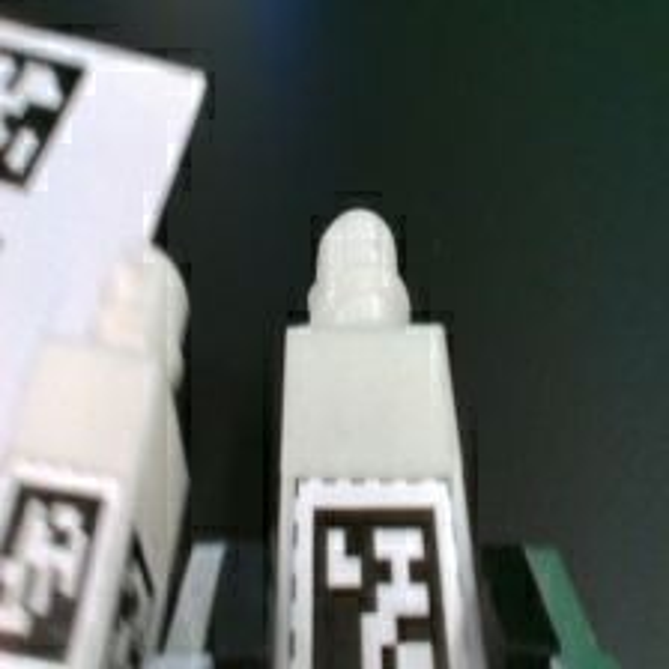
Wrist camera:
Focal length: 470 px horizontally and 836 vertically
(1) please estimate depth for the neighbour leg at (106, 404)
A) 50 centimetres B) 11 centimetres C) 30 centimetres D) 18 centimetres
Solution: B
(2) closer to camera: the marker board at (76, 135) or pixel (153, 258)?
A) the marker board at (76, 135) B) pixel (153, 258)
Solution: B
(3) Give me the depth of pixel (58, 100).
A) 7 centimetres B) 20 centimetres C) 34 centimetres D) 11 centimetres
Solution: B
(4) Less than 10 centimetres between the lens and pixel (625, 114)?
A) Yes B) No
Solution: B
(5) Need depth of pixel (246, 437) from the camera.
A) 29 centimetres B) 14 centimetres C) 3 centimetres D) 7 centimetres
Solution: B
